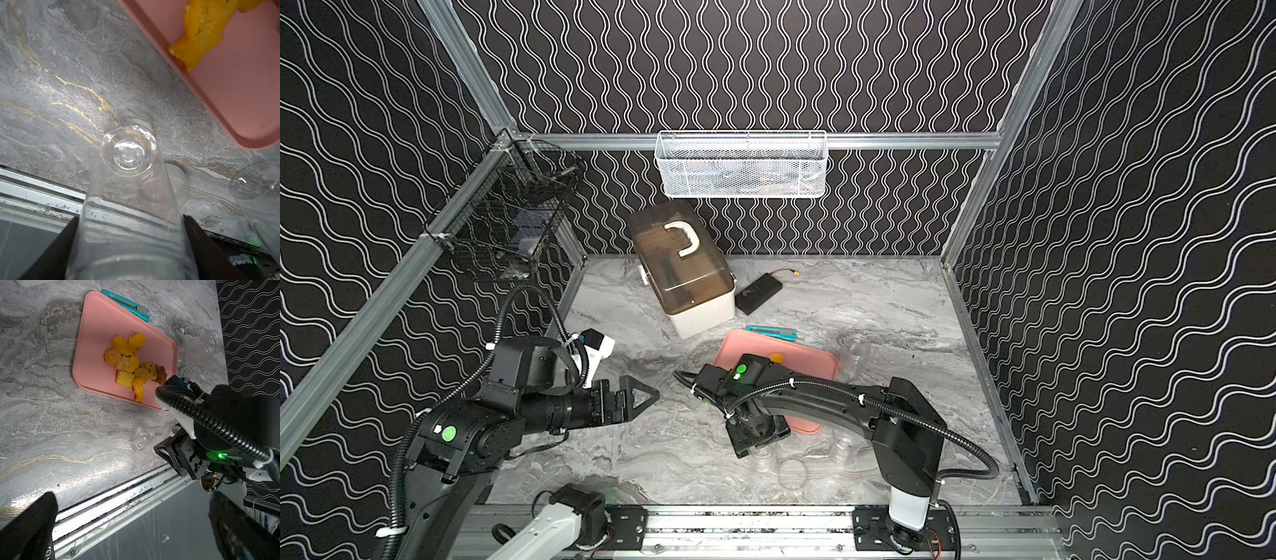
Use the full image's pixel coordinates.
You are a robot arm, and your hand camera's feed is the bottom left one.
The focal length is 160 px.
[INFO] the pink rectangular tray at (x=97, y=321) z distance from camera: 14.6 in.
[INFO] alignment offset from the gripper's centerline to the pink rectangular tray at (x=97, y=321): 3.3 in left / 3.8 in up.
